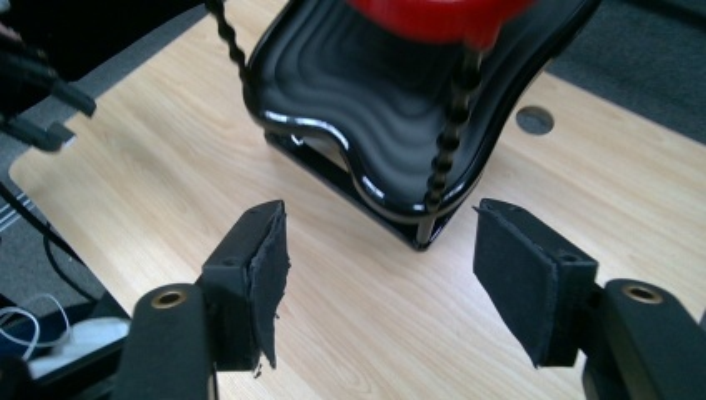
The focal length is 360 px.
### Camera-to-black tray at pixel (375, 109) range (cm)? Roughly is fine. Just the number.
37

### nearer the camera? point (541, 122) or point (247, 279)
point (247, 279)

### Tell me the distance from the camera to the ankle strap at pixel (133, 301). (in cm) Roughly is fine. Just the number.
No ankle strap in view

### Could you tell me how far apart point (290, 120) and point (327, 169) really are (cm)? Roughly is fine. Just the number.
10

